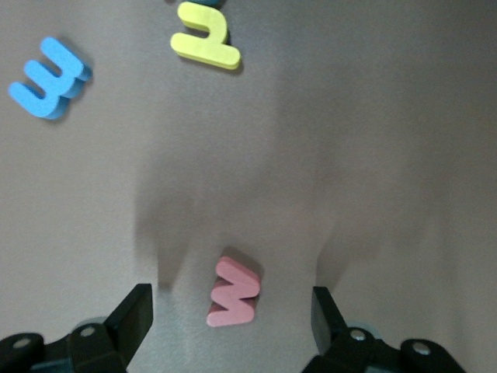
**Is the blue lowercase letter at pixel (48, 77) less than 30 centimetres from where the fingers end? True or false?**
True

